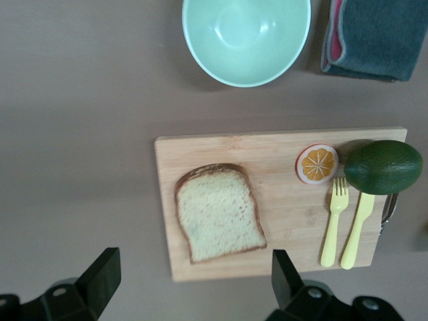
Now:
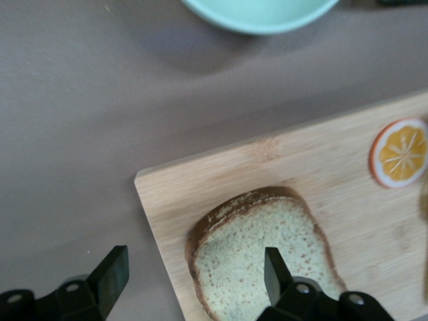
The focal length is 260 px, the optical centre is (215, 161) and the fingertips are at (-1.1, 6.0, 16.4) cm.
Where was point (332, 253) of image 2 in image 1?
[258, 211]
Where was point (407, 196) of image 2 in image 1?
[317, 191]
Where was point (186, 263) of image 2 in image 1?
[173, 194]
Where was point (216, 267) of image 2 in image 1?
[188, 200]
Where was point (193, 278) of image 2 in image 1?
[175, 203]
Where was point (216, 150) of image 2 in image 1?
[204, 135]
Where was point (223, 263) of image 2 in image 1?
[193, 199]
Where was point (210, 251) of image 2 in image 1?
[187, 190]
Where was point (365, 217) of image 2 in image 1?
[287, 197]
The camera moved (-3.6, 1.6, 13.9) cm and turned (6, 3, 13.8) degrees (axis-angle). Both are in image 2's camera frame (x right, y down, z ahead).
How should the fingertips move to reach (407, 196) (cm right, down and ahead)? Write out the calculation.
In image 1: (317, 191)
Lens distortion: small
Corrected for the turn = (317, 191) rotated by (-6, -3, -13.8) degrees = (310, 194)
Disparity in x = 310 − 407 = -97 px
Pixels from centre = 310 − 215 = 95 px
Depth = (focal length × move right − pixels from centre × move ahead) / disparity = (260 × (-3.6) − 95 × 13.9) / (-97) = (-936 − 1320.5) / (-97) = -2256.5 / (-97) = 23.3 cm
Right of the camera ≈ 17.5 cm
Down from the camera ≈ 3.2 cm
From the fingertips = (right, down, depth) − fingertips = (17.5, 3.2, 23.3) − (-1.1, 6.0, 16.4) = (18.6, -2.8, 6.9) cm
Between the fingers? no
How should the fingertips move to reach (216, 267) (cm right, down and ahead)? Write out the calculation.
In image 1: (188, 200)
Lens distortion: small
Corrected for the turn = (188, 200) rotated by (-6, -3, -13.8) degrees = (187, 236)
Disparity in y = 236 − 267 = -31 px
Pixels from centre = 236 − 161 = 75 px
Depth = (focal length × move down − pixels from centre × move ahead) / disparity = (260 × 1.6 − 75 × 13.9) / (-31) = (416 − 1042.5) / (-31) = -626.5 / (-31) = 20.2 cm
Right of the camera = (x − centre x) × depth / focal length = (216 − 215) × 20.2 / 260 = 0.1 cm
Down from the camera = (y − centre y) × depth / focal length = (267 − 161) × 20.2 / 260 = 8.2 cm
From the fingertips = (right, down, depth) − fingertips = (0.1, 8.2, 20.2) − (-1.1, 6.0, 16.4) = (1.2, 2.2, 3.8) cm
Between the fingers? no
